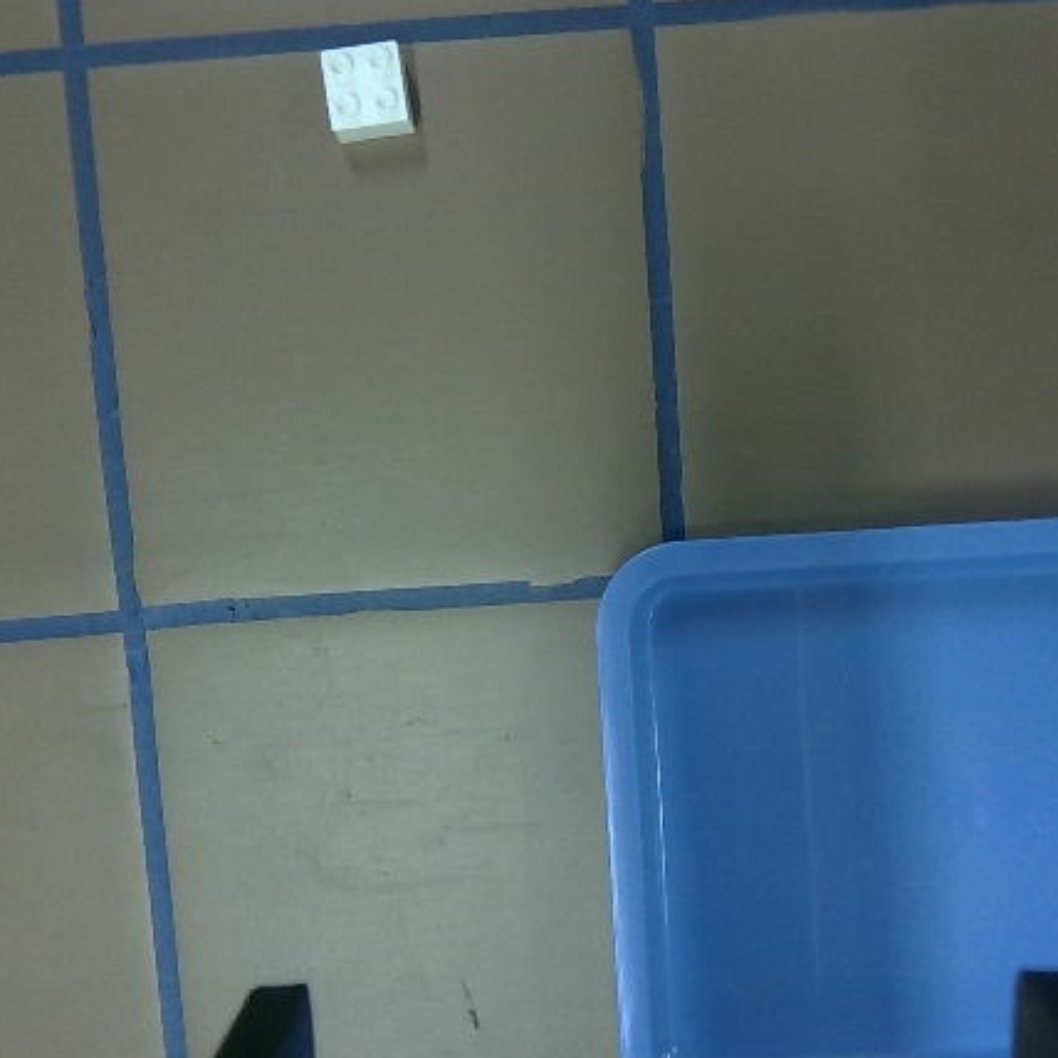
Determine whether the white block at 364,80 is wider than 72 millimeters. Nope
depth from camera for the tray at 923,762
Report lengths in millimeters. No need to be exact. 507
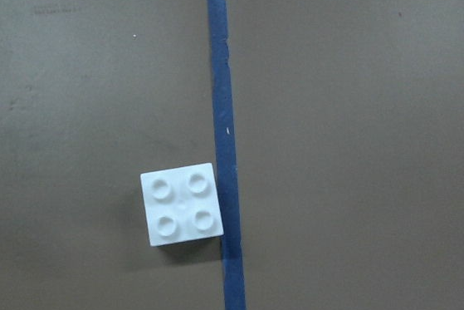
depth from camera for the white block at 180,201
Report lengths in millimeters. No need to be exact. 164
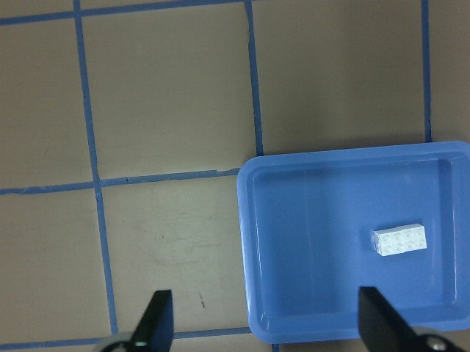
depth from camera for the white block at 408,237
Report lengths in millimeters. No need to be exact. 474
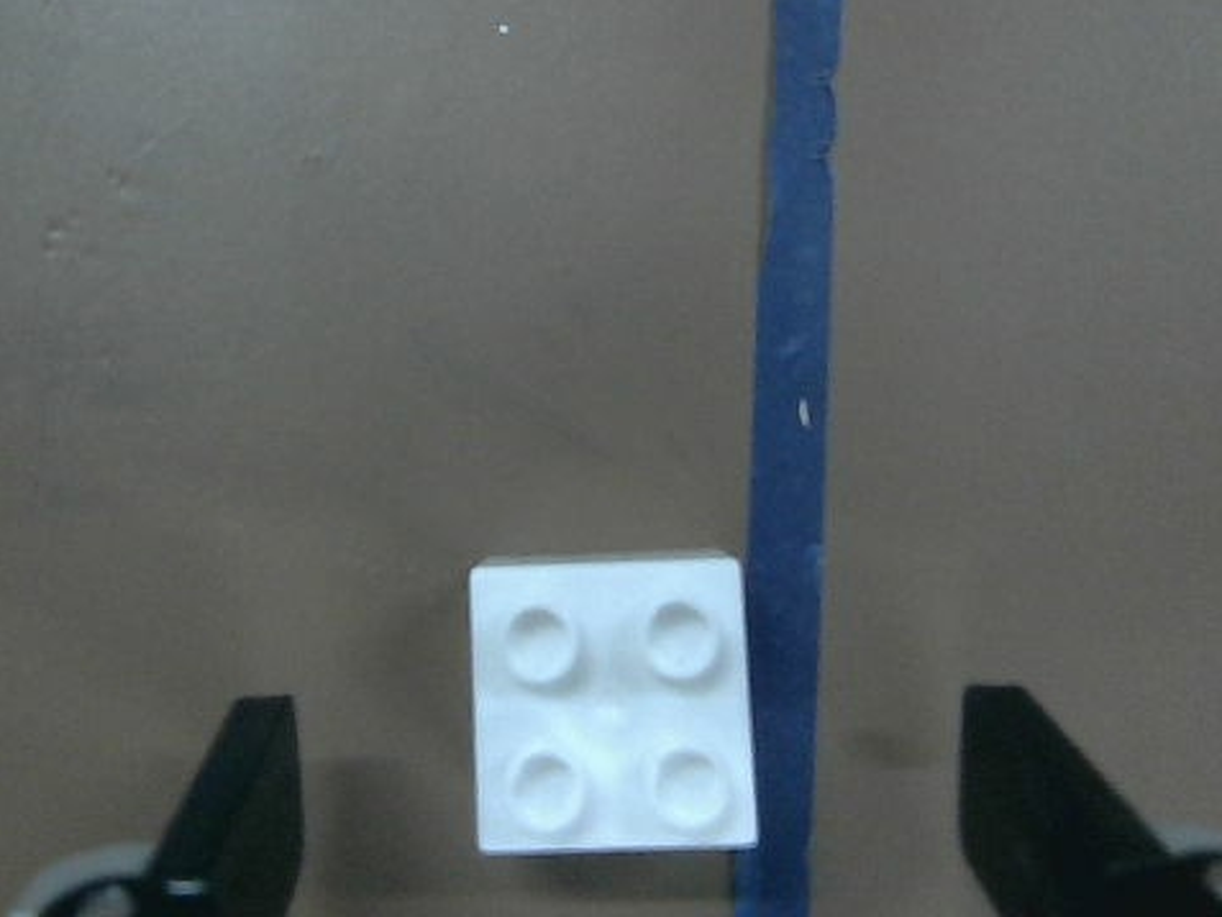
depth from camera for the white block at 613,718
Report lengths in millimeters. No need to be exact. 135
